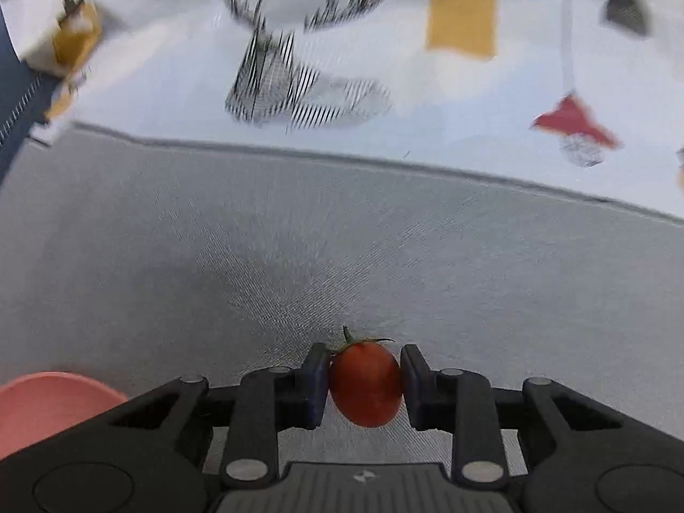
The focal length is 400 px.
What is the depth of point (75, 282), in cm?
20.5
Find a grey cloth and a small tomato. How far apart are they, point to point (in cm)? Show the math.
Grey cloth: at (430, 246), depth: about 23.1 cm
Small tomato: at (367, 389), depth: about 13.2 cm
Offset in the image plane: about 6.3 cm
Depth offset = 23.1 - 13.2 = 9.9 cm
Total distance = sqrt(offset in the image plane^2 + depth offset^2) = sqrt(6.3^2 + 9.9^2) = 11.7 cm
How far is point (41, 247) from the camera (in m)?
0.210
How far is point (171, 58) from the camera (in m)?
0.296
